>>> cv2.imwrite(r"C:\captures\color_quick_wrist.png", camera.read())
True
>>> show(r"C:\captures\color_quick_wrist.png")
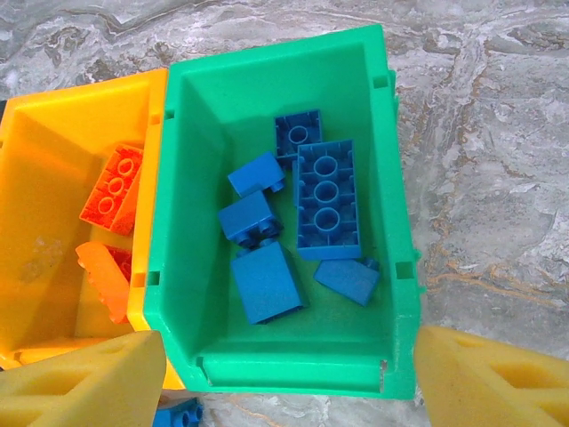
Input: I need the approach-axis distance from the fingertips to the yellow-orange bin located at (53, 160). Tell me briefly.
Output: Close to 6.7 inches.
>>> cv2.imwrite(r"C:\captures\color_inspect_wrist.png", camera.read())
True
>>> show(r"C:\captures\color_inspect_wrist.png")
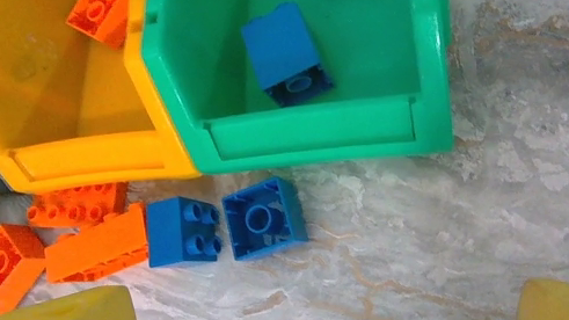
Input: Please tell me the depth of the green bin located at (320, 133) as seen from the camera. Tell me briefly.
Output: Maybe 7.8 inches.
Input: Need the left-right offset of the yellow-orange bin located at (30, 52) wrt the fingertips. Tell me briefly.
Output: Probably 6.7 inches to the left.
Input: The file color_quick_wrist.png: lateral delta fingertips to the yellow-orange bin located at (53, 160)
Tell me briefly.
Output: Close to 6.6 inches to the left.
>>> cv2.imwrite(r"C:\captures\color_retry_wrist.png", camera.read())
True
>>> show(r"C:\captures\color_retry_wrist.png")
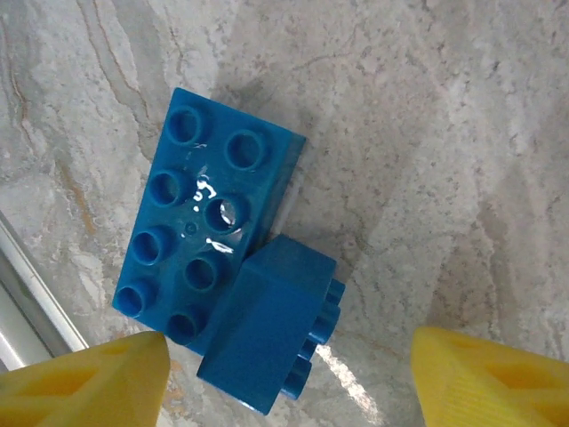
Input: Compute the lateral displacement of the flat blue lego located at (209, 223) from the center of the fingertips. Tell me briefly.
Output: 0.8 inches to the left, approximately.
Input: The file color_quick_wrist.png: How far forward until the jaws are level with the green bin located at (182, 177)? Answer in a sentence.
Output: It's 4.1 inches.
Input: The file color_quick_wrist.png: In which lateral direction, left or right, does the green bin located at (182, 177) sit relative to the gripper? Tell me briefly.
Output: Left, no doubt.
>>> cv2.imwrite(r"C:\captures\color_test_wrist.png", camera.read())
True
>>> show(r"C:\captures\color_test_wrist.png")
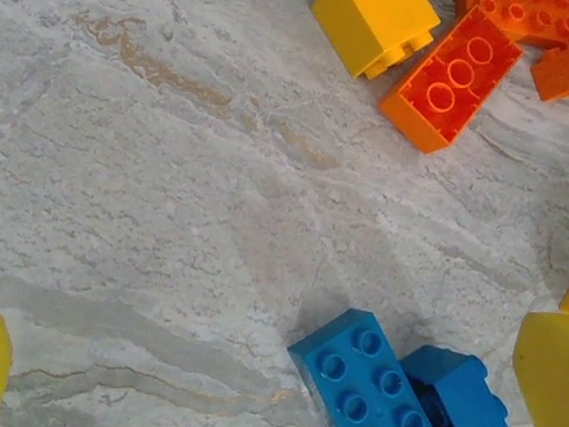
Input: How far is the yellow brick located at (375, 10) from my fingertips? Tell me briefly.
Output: Something like 6.0 inches.
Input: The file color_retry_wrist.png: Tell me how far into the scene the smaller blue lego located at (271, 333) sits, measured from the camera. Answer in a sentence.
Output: It's 2.9 inches away.
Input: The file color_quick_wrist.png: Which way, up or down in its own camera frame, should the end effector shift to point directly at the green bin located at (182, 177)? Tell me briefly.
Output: Up in the wrist-cam view.
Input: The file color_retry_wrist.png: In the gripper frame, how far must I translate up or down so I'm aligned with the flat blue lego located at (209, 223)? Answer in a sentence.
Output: Go 1.4 inches up.
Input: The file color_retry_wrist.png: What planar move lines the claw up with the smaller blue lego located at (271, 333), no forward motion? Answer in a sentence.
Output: Correction is 0.2 inches to the left and 0.7 inches up.
